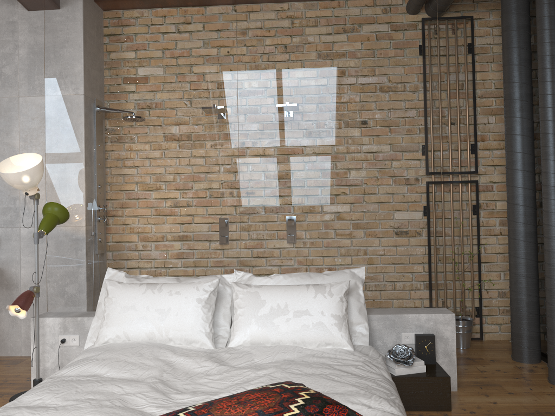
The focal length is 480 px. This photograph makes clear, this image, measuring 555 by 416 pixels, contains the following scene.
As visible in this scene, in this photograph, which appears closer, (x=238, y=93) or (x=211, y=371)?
(x=211, y=371)

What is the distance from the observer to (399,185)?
334cm

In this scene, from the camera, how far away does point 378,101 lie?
336cm

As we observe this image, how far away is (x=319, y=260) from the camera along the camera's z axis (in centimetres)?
336

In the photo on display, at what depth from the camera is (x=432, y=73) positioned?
3.34 m

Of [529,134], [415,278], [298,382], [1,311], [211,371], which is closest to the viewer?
[298,382]

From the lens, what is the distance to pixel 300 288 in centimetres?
287

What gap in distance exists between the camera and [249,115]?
3.41 metres

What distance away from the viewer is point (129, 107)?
3.46 meters

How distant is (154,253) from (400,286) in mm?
1743

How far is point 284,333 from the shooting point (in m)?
2.71

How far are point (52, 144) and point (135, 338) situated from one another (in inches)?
64.0

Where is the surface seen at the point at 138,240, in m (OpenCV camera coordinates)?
(-0.99, 0.23, 3.43)

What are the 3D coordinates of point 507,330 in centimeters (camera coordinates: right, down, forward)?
(206, 109, 430)

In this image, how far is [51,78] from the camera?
3.49 metres

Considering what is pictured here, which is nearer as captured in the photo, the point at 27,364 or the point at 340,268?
the point at 340,268

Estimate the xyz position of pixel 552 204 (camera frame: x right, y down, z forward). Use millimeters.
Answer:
(1808, -23, 3165)

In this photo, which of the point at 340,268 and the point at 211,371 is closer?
the point at 211,371

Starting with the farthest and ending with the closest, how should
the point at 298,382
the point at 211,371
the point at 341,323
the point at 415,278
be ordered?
the point at 415,278
the point at 341,323
the point at 211,371
the point at 298,382

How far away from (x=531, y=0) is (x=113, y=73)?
331cm

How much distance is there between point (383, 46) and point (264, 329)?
2092 millimetres

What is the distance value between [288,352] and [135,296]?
3.20ft

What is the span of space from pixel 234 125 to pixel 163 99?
546 millimetres
